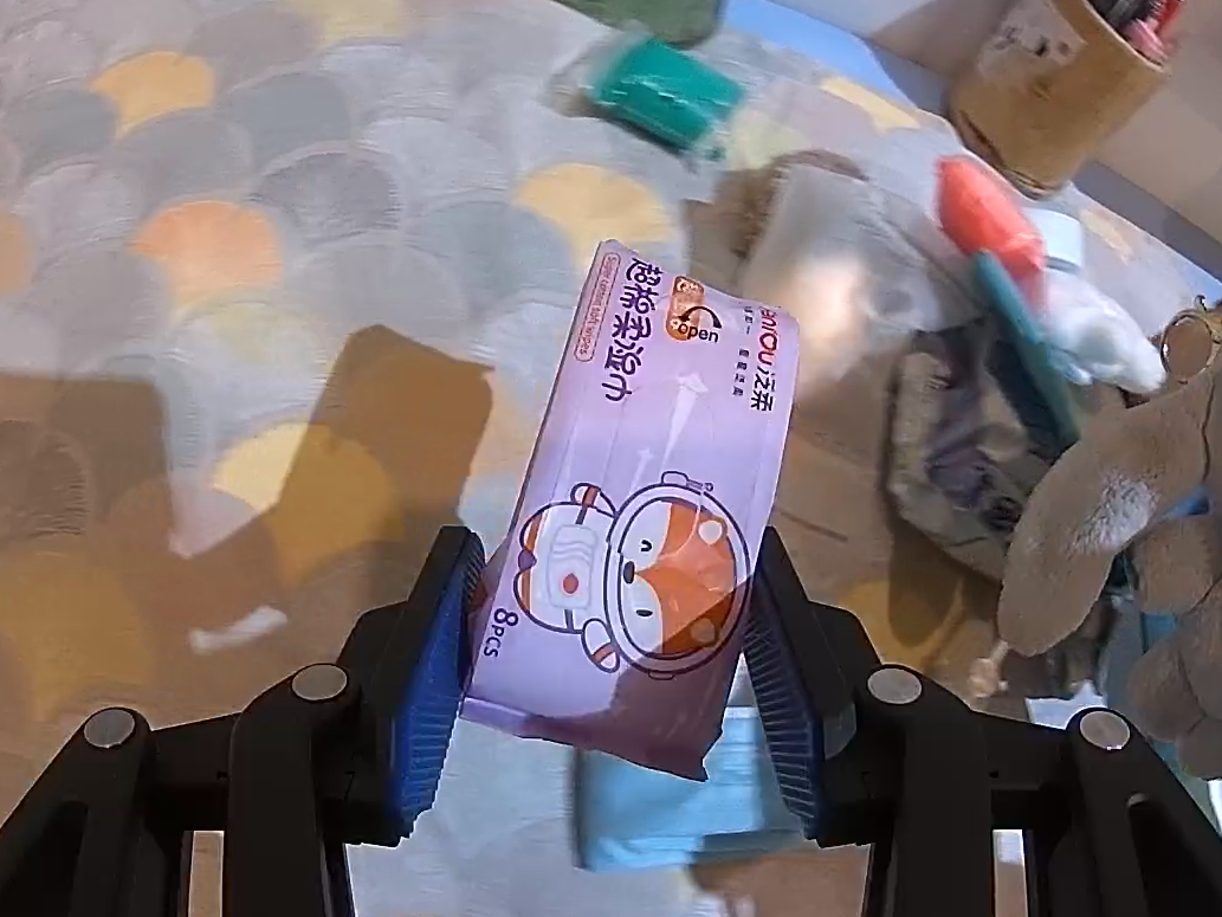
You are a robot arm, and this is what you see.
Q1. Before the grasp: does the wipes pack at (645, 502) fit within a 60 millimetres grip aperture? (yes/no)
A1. yes

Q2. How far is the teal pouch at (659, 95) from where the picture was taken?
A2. approx. 281 millimetres

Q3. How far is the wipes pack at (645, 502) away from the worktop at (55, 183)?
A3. approx. 254 millimetres

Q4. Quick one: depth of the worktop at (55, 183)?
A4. approx. 213 millimetres

